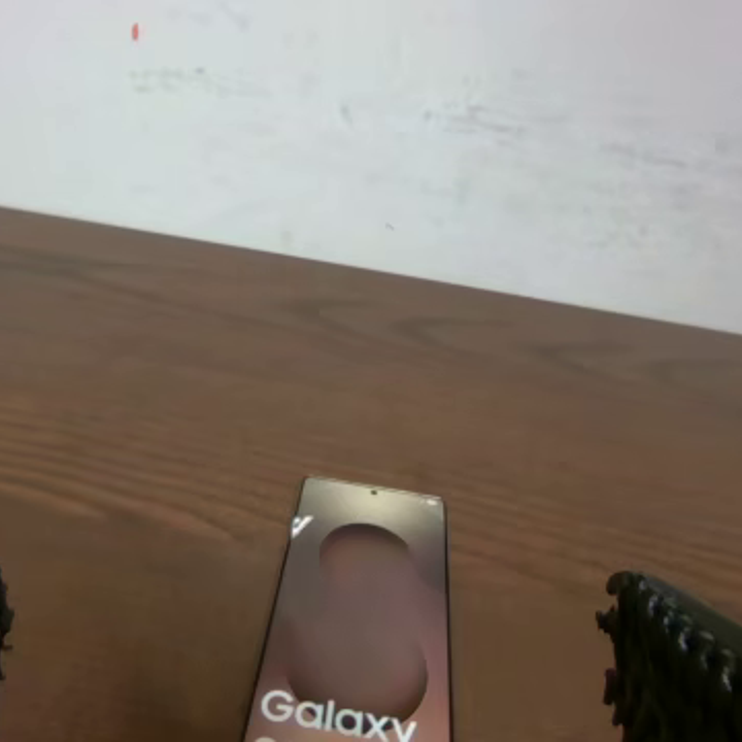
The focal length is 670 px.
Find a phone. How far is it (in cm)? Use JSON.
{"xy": [353, 679], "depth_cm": 26.2}
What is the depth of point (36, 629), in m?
0.263
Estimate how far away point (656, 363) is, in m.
0.547
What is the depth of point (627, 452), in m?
0.432
